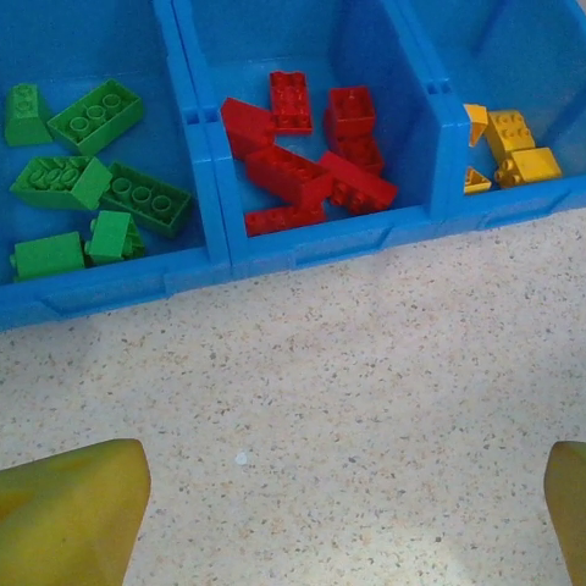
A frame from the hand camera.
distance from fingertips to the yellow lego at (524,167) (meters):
0.370
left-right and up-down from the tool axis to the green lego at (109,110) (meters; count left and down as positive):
(0.183, -0.033)
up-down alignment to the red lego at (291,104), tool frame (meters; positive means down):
-0.032
